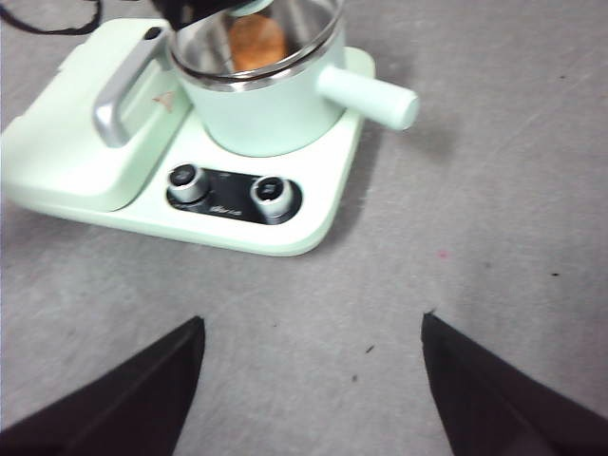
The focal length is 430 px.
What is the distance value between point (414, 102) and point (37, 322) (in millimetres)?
403

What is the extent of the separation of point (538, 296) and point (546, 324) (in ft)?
0.076

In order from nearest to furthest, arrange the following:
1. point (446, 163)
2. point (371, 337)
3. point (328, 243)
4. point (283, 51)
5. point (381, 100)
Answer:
point (381, 100) < point (371, 337) < point (283, 51) < point (328, 243) < point (446, 163)

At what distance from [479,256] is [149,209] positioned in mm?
301

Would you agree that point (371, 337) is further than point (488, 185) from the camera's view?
No

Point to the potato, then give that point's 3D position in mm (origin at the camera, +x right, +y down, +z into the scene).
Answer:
(256, 41), at (-47, -160, 371)

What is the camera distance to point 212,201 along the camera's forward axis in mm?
388

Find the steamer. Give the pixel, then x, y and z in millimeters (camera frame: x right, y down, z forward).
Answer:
[266,104], at (-37, -102, 356)

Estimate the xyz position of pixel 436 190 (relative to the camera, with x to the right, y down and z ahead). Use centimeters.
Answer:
(12.3, -3.6, 42.2)

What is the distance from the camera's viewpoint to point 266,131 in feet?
1.246

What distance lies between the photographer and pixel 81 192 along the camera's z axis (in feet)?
1.268

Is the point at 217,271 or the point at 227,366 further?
the point at 217,271

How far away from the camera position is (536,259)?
367 millimetres

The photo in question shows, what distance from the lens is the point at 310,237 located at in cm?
36.1

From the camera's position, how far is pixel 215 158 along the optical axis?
1.372 ft

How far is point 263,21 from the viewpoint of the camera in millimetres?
374

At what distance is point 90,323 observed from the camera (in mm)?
407

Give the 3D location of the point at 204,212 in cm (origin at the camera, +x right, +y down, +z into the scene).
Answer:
(-9.6, -1.3, 38.5)

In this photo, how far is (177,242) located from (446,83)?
35.1 centimetres
